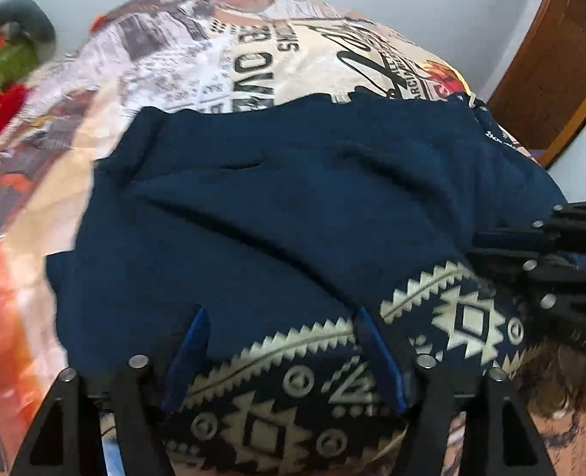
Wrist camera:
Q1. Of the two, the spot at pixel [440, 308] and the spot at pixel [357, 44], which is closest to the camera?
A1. The spot at pixel [440, 308].

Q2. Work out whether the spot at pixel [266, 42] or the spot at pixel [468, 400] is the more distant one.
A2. The spot at pixel [266, 42].

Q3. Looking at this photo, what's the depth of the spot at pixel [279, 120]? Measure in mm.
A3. 189 mm.

